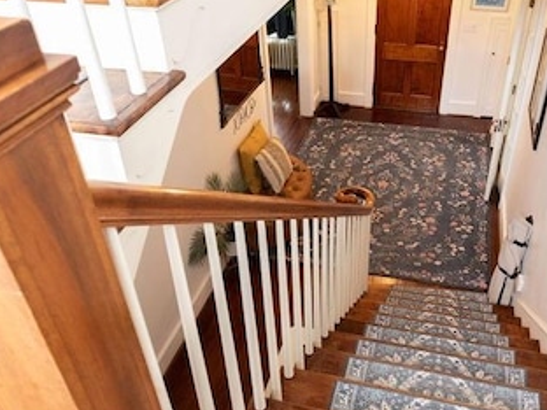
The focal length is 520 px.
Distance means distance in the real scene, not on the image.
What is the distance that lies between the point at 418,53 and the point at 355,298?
12.8 feet

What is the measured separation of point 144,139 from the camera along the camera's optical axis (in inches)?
46.8

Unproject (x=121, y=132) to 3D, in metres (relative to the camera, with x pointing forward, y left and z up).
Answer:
(1.08, 0.30, 0.15)

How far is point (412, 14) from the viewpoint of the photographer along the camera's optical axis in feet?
19.5

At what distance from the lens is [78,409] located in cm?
70

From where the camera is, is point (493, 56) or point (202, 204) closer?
point (202, 204)

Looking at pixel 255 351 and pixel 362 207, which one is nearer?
pixel 255 351

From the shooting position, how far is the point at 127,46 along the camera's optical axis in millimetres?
1148

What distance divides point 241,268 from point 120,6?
2.07 feet

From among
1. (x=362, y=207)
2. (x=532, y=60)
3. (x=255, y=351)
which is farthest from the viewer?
(x=532, y=60)

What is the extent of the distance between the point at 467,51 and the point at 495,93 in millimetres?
624

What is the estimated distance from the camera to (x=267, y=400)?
5.43ft

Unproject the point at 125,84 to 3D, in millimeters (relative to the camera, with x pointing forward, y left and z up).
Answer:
(1234, 334, 276)

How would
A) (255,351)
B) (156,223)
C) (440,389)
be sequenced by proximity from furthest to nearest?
1. (440,389)
2. (255,351)
3. (156,223)

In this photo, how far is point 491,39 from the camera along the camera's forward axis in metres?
5.74

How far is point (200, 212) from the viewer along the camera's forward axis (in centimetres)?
94

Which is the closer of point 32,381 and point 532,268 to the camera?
point 32,381

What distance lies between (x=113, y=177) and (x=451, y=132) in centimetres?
551

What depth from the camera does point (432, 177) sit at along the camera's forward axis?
5.33 meters

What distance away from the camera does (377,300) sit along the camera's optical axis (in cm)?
372

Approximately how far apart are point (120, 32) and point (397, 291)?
3213 mm

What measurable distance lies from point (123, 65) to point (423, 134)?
17.2 feet

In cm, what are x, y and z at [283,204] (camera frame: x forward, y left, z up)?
(137, -3, 0)
